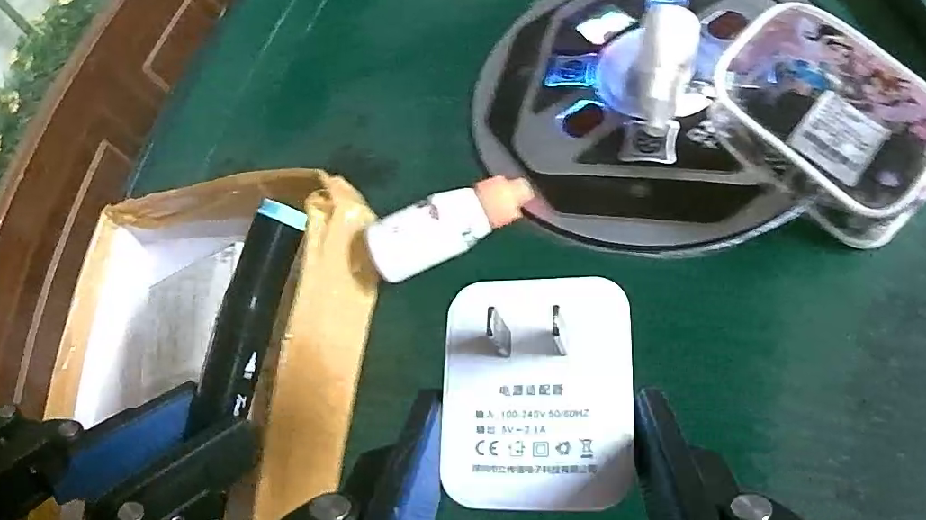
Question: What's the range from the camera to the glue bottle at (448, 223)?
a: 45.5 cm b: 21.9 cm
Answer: b

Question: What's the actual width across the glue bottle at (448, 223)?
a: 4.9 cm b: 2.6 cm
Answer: b

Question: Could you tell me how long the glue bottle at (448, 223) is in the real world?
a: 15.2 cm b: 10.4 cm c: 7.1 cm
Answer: c

